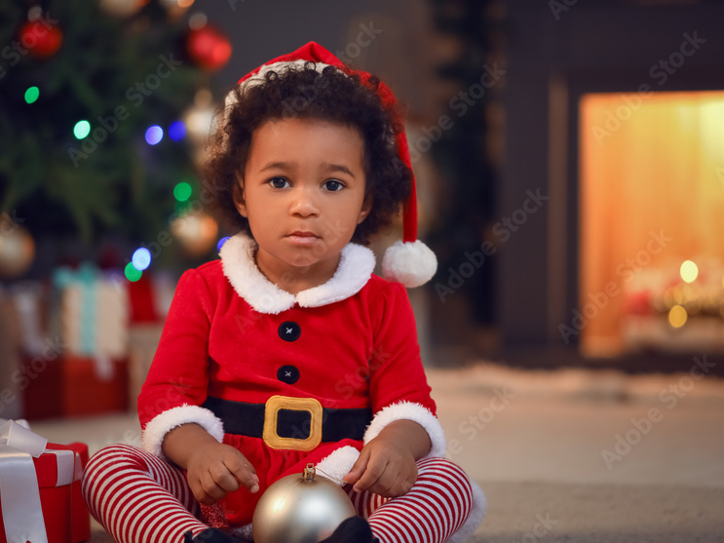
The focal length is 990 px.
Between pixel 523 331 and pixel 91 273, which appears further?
pixel 523 331

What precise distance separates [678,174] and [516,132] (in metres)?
0.65

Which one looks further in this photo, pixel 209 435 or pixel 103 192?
pixel 103 192

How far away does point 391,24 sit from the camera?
12.9ft

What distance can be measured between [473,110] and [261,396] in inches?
119

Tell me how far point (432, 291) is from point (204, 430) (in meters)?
3.18

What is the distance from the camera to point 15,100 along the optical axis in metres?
2.75

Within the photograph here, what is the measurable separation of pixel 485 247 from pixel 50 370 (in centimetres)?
207

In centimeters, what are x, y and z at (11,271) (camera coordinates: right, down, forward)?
(-97, 0, 273)

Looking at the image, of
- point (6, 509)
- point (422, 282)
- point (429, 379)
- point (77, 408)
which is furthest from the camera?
point (429, 379)

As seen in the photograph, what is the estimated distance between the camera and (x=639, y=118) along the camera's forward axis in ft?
11.8

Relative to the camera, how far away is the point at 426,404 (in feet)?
4.01

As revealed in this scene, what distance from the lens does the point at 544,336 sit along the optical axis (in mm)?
3552

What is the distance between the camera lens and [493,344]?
4254 millimetres

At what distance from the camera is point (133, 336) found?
2570mm

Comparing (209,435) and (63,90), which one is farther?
(63,90)

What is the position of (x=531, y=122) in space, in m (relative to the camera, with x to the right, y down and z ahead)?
(0.61, -0.54, 3.54)

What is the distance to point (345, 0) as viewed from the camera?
4307mm

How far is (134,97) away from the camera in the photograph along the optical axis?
278 centimetres

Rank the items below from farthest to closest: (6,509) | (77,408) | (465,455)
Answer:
1. (77,408)
2. (465,455)
3. (6,509)

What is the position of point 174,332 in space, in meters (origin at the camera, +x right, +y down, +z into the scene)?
(-0.23, 0.08, 1.22)

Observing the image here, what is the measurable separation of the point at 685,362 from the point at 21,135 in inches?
89.0

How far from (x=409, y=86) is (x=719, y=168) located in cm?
125
